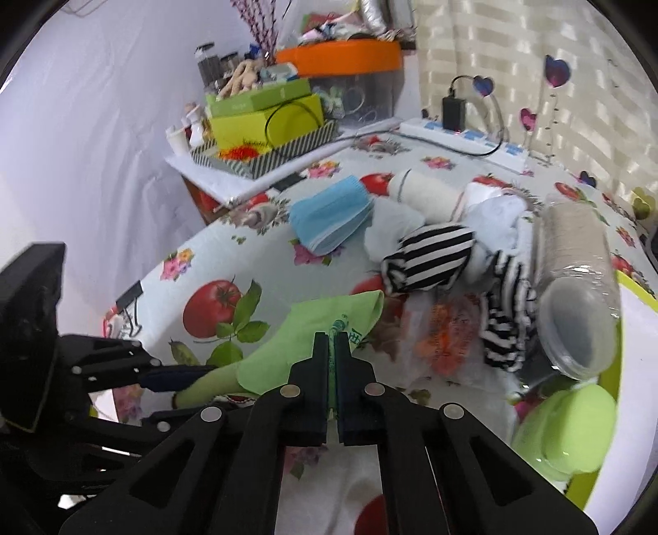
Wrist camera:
Question: Depth estimate for point (469, 152), please.
Answer: 35.7cm

Question: Locate a woven cloth with one point.
Answer: (206, 385)

Question: Tell me the distance from the viewpoint to the light-green cloth.
Answer: 14.3cm

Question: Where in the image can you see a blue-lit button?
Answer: I can't tell, because I don't see any blue-lit button.

